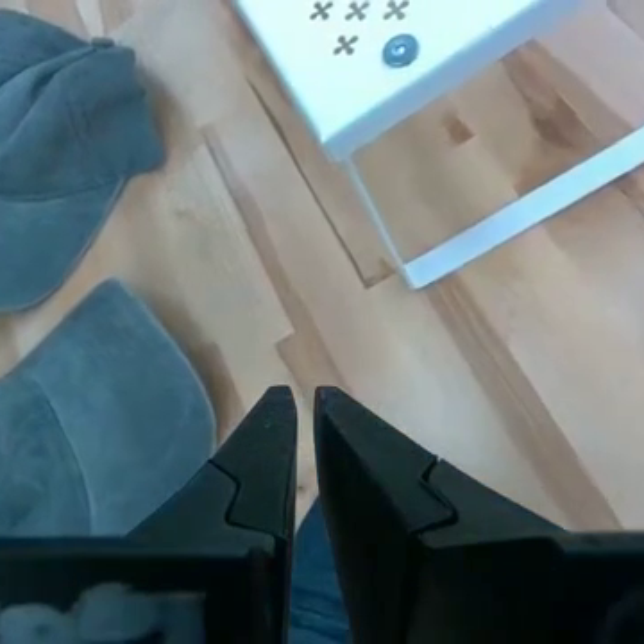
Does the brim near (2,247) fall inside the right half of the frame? no
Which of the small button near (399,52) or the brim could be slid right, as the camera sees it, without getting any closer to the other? the small button
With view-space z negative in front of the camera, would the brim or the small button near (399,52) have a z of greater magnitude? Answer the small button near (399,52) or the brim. the brim
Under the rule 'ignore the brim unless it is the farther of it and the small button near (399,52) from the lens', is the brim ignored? no
